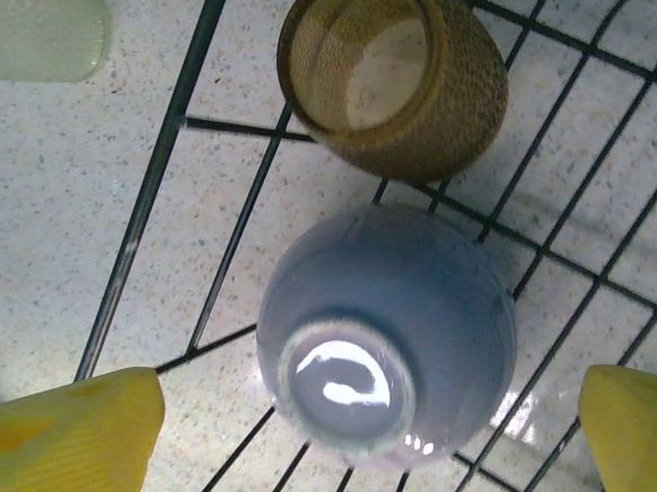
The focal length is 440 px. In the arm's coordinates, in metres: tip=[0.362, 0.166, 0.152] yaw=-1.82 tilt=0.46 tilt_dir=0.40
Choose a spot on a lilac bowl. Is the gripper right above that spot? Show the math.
Lilac bowl: pixel (384, 335)
Spot straight below the gripper: (415, 316)
Offset right in the image ≈ -0.009 m
Offset up in the image ≈ -0.005 m
Image right, in the arm's axes = (cos(yaw), sin(yaw)) = (cos(-1.82), sin(-1.82)) = (-0.247, -0.969)
Image up, in the arm's axes = (-sin(yaw), cos(yaw)) = (0.969, -0.247)
Move = offset right × image right + offset up × image up = -0.009 × (-0.247, -0.969) + (-0.005) × (0.969, -0.247) = (-0.003, 0.010) m
New position = tip + move = (0.362, 0.166) + (-0.003, 0.010) = (0.359, 0.176) m
Distance to move = √((-0.003)² + 0.010²) = 0.010 m
Lined up (within 0.02 m)? 0.010 < 0.02, so yes
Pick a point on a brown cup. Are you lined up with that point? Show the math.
Brown cup: pixel (395, 69)
Spot straight below the gripper: (415, 316)
Offset right in the image ≈ -0.024 m
Offset up in the image ≈ 0.100 m
Image right, in the arm's axes = (cos(yaw), sin(yaw)) = (cos(-1.82), sin(-1.82)) = (-0.247, -0.969)
Image up, in the arm's axes = (-sin(yaw), cos(yaw)) = (0.969, -0.247)
Move = offset right × image right + offset up × image up = -0.024 × (-0.247, -0.969) + 0.100 × (0.969, -0.247) = (0.103, -0.001) m
New position = tip + move = (0.362, 0.166) + (0.103, -0.001) = (0.465, 0.165) m
Distance to move = √(0.103² + (-0.001)²) = 0.103 m
Lined up (within 0.02 m)? 0.103 ≥ 0.02, so no
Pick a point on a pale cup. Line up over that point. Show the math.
Pale cup: pixel (45, 18)
Spot straight below the gripper: (415, 316)
Offset right in the image ≈ -0.204 m
Offset up in the image ≈ 0.132 m
Image right, in the arm's axes = (cos(yaw), sin(yaw)) = (cos(-1.82), sin(-1.82)) = (-0.247, -0.969)
Image up, in the arm's axes = (-sin(yaw), cos(yaw)) = (0.969, -0.247)
Move = offset right × image right + offset up × image up = -0.204 × (-0.247, -0.969) + 0.132 × (0.969, -0.247) = (0.178, 0.165) m
New position = tip + move = (0.362, 0.166) + (0.178, 0.165) = (0.540, 0.331) m
Distance to move = √(0.178² + 0.165²) = 0.243 m
Already lined up (within 0.02 m)? 0.243 ≥ 0.02, so no
